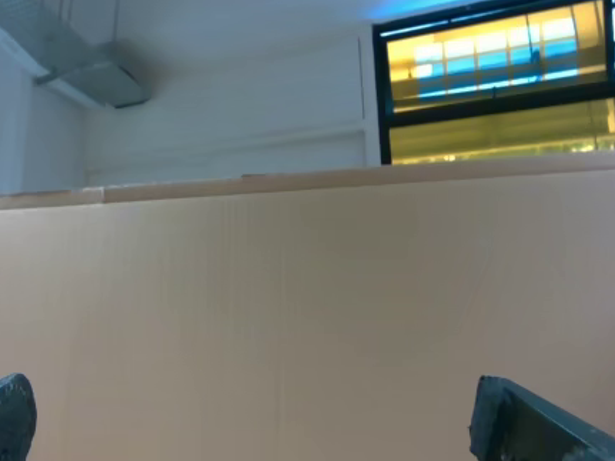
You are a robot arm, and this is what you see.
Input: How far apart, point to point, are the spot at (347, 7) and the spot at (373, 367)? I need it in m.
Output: Straight line: 2.530 m.
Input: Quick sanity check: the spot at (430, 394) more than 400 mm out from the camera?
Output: Yes
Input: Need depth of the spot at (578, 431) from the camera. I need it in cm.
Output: Looks like 7.4 cm.
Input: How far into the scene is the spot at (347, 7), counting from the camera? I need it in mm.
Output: 2747 mm, roughly.
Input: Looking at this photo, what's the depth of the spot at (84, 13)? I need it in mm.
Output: 2759 mm.
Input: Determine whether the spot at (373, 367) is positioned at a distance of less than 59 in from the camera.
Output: Yes
